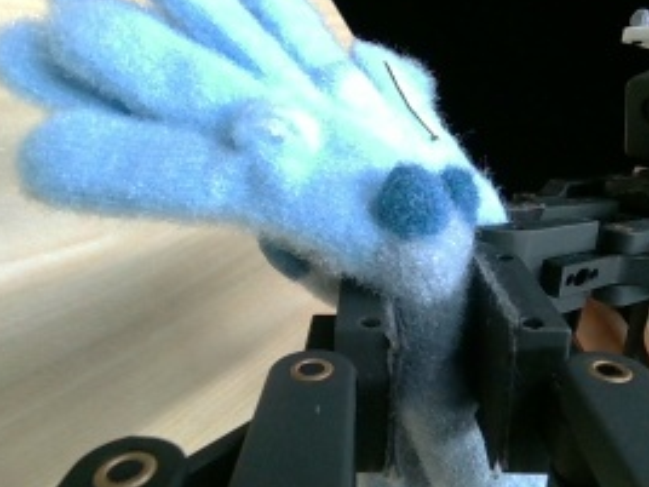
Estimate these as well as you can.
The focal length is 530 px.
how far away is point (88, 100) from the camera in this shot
8.6 centimetres

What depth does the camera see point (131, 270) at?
21.3 centimetres

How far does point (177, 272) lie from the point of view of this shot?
22.7 centimetres

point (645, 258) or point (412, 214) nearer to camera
point (412, 214)

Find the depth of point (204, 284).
23.4 centimetres

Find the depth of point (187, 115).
8.3 centimetres

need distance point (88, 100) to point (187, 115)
1.6 centimetres

